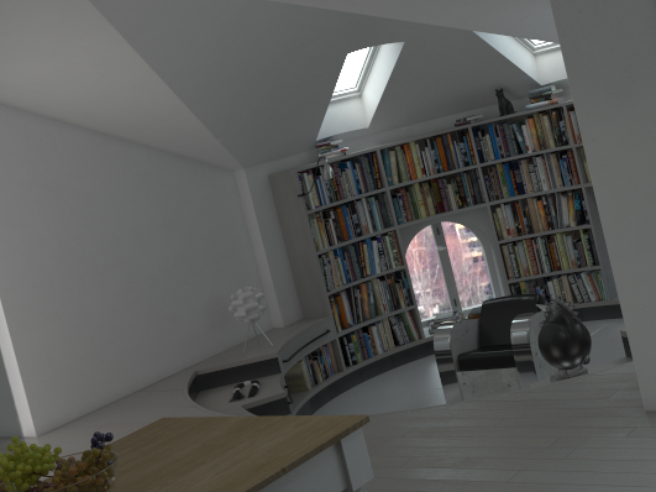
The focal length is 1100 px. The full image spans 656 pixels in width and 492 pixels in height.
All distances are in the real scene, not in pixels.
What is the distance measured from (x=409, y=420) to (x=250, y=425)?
252 cm

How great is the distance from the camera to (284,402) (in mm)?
8318

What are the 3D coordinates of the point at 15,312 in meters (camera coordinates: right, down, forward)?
(-2.28, 0.48, 8.08)

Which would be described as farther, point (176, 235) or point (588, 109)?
point (176, 235)

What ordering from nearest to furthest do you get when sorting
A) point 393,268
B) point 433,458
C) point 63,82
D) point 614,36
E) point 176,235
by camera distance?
point 614,36, point 433,458, point 63,82, point 176,235, point 393,268

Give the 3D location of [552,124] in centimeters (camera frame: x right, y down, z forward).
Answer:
(209, -113, 1007)

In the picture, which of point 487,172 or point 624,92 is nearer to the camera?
point 624,92

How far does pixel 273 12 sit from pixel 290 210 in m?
2.55

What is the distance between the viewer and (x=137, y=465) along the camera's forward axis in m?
3.66

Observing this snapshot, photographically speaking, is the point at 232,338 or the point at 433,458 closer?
the point at 433,458

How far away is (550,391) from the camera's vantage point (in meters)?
6.07

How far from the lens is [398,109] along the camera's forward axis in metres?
10.4

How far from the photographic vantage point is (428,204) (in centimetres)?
1051

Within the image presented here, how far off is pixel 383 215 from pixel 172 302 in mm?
2310

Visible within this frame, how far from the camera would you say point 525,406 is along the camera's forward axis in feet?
19.4

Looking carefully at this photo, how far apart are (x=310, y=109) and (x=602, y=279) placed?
314 cm

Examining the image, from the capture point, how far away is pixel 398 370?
10.3 metres

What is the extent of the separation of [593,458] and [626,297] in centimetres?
82

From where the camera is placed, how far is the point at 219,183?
973 cm

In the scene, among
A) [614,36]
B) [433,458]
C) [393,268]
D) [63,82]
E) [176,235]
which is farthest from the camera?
[393,268]

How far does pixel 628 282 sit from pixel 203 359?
489cm

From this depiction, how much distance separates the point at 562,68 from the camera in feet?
33.0

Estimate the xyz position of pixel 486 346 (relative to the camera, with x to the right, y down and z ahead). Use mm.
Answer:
(1251, 792, 8703)
